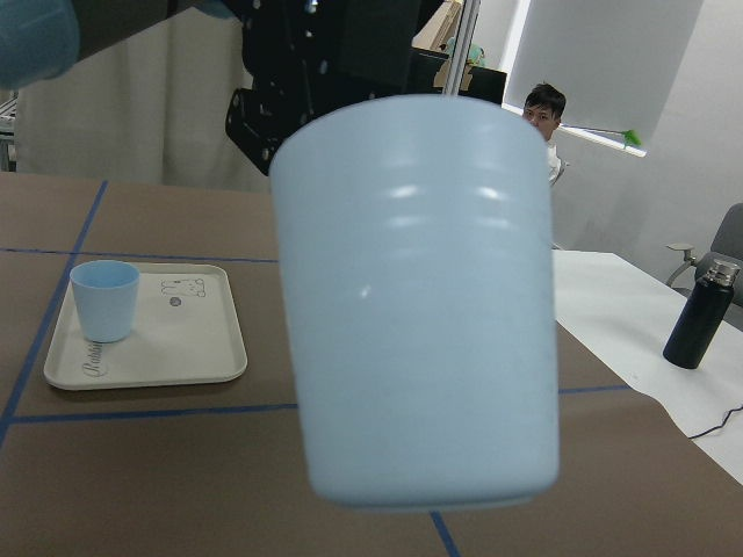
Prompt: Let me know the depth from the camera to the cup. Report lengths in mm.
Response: 119 mm

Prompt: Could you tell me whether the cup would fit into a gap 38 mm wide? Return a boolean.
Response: False

